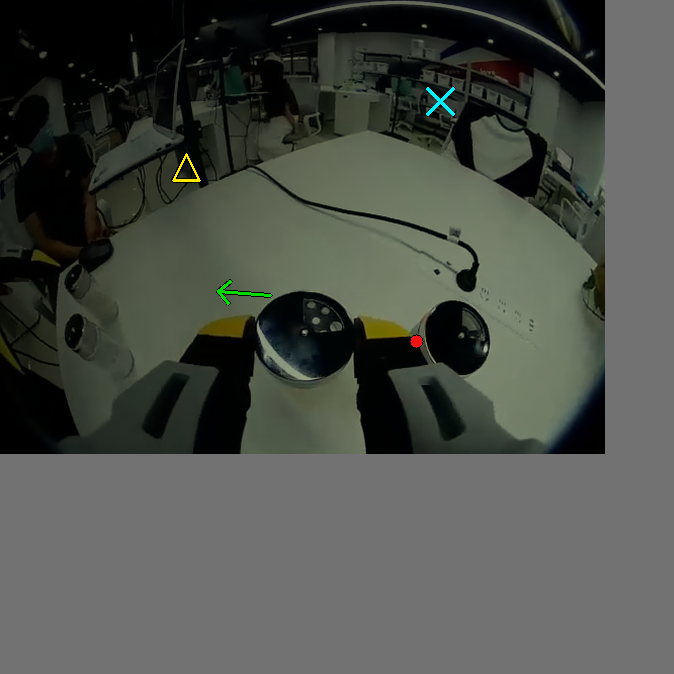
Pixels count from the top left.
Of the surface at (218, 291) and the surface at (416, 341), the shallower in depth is the surface at (416, 341).
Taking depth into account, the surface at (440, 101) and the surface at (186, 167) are 4.696 m apart.
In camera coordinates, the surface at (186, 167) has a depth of 1.938 m.
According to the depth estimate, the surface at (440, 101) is 3.161 m from the camera.
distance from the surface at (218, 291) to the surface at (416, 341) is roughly 0.234 m
